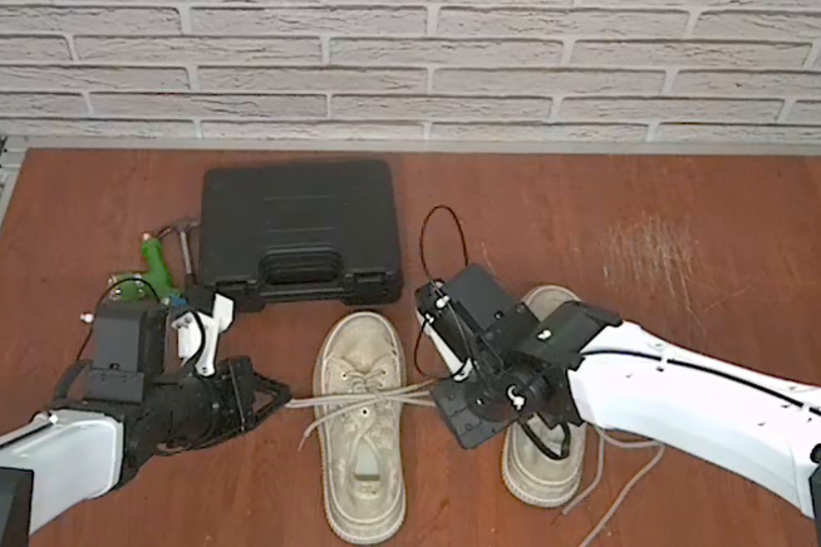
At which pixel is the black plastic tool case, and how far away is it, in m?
(323, 225), 1.078 m
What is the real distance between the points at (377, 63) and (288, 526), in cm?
58.2
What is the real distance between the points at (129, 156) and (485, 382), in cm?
68.1
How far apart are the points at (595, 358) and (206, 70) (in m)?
0.731
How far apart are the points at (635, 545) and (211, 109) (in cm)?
75.3
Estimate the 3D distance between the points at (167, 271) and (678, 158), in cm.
68.9
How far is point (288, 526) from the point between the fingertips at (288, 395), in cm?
12.8
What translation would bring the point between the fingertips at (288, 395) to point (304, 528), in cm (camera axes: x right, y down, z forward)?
1.8, 12.8, -2.1
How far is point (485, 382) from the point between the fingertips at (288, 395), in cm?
25.6
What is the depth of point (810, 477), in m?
0.480
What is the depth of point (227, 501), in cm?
92.0
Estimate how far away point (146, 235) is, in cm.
111.1
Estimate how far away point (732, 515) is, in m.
0.917
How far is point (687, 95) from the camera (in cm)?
120.8
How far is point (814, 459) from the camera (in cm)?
49.5
